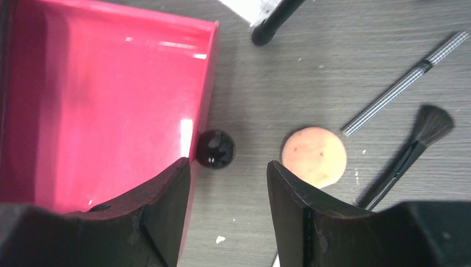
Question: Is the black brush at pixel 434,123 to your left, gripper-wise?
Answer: no

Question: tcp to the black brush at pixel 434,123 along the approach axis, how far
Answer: 2.4 in

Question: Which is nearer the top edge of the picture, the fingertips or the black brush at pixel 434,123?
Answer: the black brush at pixel 434,123

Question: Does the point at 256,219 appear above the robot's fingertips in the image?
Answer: no

